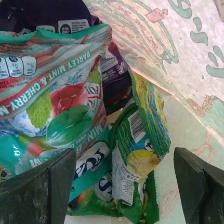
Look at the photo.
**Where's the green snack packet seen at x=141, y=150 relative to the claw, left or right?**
Right.

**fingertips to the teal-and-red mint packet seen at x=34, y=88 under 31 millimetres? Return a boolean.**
False

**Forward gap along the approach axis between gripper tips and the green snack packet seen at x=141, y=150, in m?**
0.016 metres.

